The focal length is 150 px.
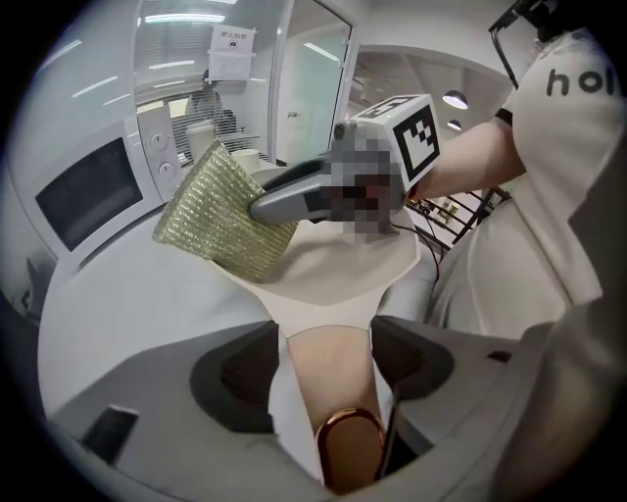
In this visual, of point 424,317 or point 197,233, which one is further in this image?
point 424,317

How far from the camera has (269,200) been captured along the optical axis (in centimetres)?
12.8

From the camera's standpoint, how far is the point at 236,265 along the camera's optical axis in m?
0.15

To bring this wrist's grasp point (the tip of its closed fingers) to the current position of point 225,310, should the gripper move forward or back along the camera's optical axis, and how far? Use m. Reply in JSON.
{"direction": "forward", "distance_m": 0.056}

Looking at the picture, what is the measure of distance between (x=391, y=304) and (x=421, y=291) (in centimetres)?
7.9

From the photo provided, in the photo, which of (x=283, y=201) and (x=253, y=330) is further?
(x=283, y=201)

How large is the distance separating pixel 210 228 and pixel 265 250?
2.39 inches

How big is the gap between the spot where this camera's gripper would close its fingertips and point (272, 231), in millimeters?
101

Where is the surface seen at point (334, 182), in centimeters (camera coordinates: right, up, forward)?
(1.0, 5.6, 12.5)

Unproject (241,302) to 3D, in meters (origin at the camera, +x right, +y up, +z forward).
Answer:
(-0.111, -0.077, 0.178)

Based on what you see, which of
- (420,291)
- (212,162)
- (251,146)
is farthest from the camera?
(251,146)

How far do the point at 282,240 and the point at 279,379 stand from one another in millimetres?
159

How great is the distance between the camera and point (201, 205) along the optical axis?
0.373ft

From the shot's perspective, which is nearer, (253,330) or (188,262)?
(253,330)

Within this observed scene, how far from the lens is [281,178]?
0.499ft

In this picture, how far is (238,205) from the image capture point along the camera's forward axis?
0.417 feet

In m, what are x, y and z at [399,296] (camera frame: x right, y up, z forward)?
(0.127, -0.086, 0.224)

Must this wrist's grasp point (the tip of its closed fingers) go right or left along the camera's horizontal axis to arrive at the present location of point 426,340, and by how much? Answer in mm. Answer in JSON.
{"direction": "right", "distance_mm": 26}

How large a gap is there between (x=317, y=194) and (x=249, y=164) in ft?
1.25

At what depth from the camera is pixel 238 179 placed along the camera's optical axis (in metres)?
0.12

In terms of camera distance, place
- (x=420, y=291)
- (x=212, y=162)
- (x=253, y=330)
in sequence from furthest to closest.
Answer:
(x=420, y=291), (x=212, y=162), (x=253, y=330)

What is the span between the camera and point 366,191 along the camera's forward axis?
0.424 ft

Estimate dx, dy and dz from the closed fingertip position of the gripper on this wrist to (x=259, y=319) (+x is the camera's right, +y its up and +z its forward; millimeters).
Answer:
(-90, -41, 59)

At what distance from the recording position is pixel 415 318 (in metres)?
0.20

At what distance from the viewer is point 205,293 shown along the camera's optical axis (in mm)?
174

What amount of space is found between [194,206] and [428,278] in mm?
385
